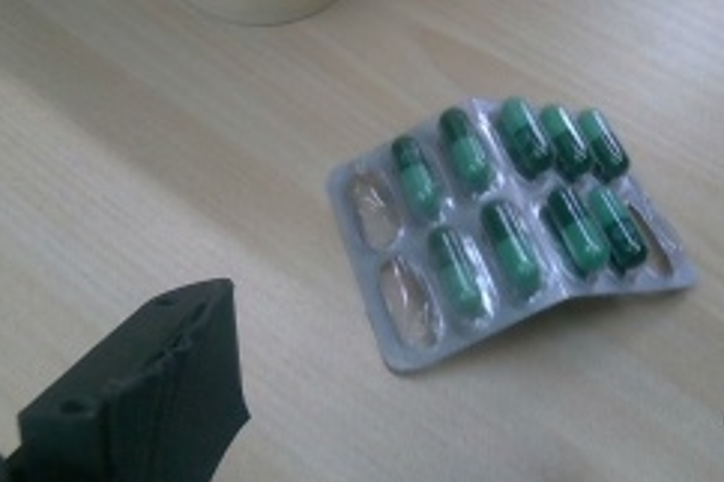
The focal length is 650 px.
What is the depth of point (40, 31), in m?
0.177
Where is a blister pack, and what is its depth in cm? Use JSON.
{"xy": [498, 217], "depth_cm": 13.9}
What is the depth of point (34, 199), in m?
0.152
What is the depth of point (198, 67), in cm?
17.7
